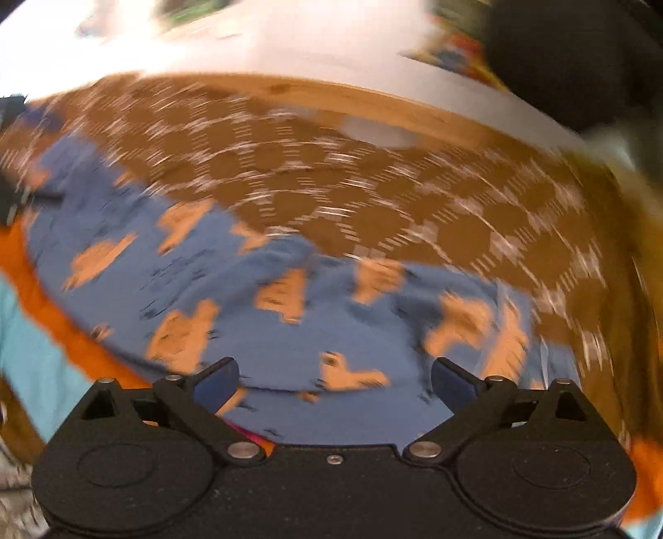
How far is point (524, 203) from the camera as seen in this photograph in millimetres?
334

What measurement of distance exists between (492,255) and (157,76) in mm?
693

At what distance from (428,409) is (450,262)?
0.154 meters

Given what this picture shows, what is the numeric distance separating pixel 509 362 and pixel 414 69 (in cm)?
53.5

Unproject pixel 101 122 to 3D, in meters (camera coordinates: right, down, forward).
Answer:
(-0.367, -0.257, 0.329)

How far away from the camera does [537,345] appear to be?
23.5 centimetres

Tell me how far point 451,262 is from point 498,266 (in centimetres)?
5.2

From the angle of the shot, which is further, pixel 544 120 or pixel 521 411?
pixel 544 120

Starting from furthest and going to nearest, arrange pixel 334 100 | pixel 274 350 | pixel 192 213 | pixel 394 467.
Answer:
pixel 334 100 > pixel 192 213 > pixel 274 350 > pixel 394 467

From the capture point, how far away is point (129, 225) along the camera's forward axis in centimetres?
27.8

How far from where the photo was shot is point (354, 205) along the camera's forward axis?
14.28 inches

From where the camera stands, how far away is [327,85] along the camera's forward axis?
467 mm

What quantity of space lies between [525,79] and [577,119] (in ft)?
0.276

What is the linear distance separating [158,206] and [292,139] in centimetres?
25.9

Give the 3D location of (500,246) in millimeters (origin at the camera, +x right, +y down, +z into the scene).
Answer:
(179, -44, 300)

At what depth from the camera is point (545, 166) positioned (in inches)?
13.81

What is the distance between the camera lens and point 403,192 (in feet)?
1.306

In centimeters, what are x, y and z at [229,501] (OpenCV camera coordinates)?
(-1.8, 3.6, 4.1)

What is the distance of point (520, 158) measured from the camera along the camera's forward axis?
0.390m

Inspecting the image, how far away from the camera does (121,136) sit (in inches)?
13.69

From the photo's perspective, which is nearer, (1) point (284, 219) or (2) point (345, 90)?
(1) point (284, 219)

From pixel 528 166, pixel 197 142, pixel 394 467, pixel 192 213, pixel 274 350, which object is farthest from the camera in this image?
pixel 197 142

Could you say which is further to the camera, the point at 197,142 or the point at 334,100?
the point at 334,100
